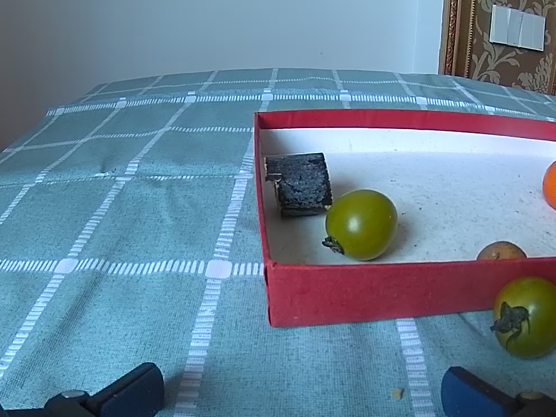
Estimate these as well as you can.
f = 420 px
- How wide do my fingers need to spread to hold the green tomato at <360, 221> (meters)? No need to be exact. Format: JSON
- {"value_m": 0.03}
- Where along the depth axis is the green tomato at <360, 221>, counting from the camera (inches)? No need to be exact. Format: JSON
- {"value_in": 8}
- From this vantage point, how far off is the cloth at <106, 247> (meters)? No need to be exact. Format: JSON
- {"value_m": 0.23}
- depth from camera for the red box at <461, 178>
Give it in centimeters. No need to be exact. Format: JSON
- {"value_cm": 29}
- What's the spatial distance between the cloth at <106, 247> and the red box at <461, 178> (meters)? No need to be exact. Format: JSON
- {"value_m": 0.25}
